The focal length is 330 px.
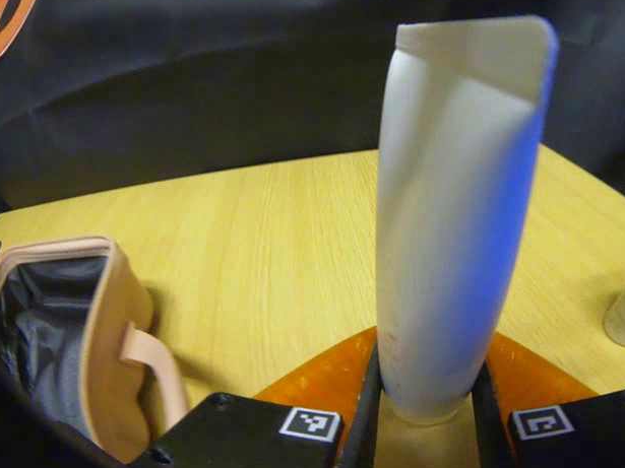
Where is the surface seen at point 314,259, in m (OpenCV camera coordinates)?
(0.001, 0.024, 0.268)

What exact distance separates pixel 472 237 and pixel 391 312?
1.40 inches

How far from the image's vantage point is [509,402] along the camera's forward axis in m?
0.074

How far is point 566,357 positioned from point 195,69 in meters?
0.457

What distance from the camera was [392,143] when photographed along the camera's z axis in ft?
0.214

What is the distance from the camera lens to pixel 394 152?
0.213 feet

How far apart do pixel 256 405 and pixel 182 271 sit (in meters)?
0.220

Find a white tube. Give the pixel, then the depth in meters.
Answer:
[454, 220], 0.058 meters

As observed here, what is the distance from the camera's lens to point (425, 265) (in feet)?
0.219

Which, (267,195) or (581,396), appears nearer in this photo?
(581,396)

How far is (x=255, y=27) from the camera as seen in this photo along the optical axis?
284 millimetres

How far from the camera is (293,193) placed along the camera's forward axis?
355 millimetres

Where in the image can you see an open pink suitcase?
[87,330]

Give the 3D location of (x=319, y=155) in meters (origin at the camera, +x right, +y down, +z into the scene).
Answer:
(0.006, -0.111, 0.400)

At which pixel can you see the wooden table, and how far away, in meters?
(271, 250), 0.285 meters

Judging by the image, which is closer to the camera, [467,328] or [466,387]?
[467,328]

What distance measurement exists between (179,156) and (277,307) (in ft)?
0.911

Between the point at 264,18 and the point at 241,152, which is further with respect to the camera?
the point at 241,152

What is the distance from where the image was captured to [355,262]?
25.6cm

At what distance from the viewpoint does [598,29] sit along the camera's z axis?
0.232m
